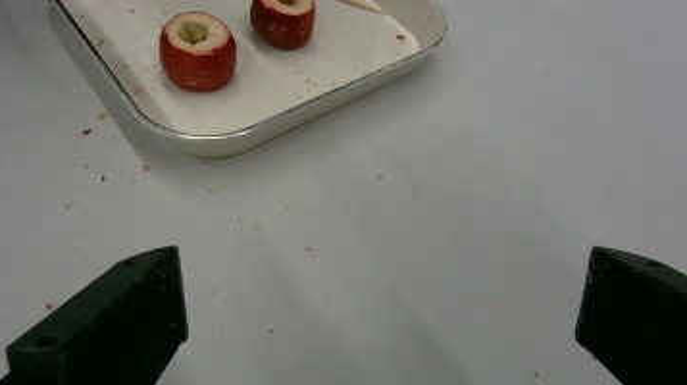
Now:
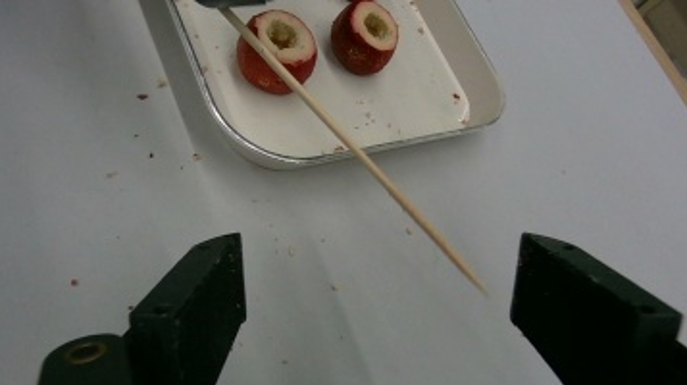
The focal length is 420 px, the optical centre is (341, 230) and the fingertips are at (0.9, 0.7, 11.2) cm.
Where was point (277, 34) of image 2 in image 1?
[191, 35]
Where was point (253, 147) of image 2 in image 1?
[184, 135]
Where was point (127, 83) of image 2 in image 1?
[70, 125]
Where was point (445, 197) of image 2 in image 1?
[413, 133]
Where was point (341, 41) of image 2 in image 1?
[259, 22]
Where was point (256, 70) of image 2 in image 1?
[179, 72]
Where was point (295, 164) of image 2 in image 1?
[236, 140]
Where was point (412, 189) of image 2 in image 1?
[375, 135]
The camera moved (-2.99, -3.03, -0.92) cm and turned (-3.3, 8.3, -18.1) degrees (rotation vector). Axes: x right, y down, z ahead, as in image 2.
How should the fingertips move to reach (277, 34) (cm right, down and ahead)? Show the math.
In image 1: (191, 35)
Lens distortion: small
Corrected for the turn = (191, 35) rotated by (3.3, -8.3, 18.1) degrees = (193, -58)
Parallax in y = -58 - 34 = -92 px
Pixels from centre = -58 - 230 = -288 px
Depth = (focal length * move down - pixels from centre * move ahead) / parallax = (420 * (-3.03) - (-288) * (-0.92)) / (-92) = (-1272.6 - 264.96) / (-92) = -1537.56 / (-92) = 16.7 cm
Right of the camera = (x - centre x) * depth / focal length = (277 - 341) * 16.7 / 420 = -2.5 cm
Down from the camera = (y - centre y) * depth / focal length = (34 - 230) * 16.7 / 420 = -7.8 cm
From the fingertips = (right, down, depth) - fingertips = (-2.5, -7.8, 16.7) - (0.9, 0.7, 11.2) = (-3.4, -8.5, 5.5) cm
Between the fingers? no
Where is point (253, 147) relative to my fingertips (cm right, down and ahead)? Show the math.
In image 1: (184, 135)
Lens distortion: small
Corrected for the turn = (184, 135) rotated by (3.3, -8.3, 18.1) degrees = (153, 45)
Parallax in y = 45 - 147 = -102 px
Pixels from centre = 45 - 230 = -185 px
Depth = (focal length * move down - pixels from centre * move ahead) / parallax = (420 * (-3.03) - (-185) * (-0.92)) / (-102) = (-1272.6 - 170.2) / (-102) = -1442.8 / (-102) = 14.1 cm
Right of the camera = (x - centre x) * depth / focal length = (253 - 341) * 14.1 / 420 = -3.0 cm
Down from the camera = (y - centre y) * depth / focal length = (147 - 230) * 14.1 / 420 = -2.8 cm
From the fingertips = (right, down, depth) - fingertips = (-3.0, -2.8, 14.1) - (0.9, 0.7, 11.2) = (-3.9, -3.5, 2.9) cm
Between the fingers? no
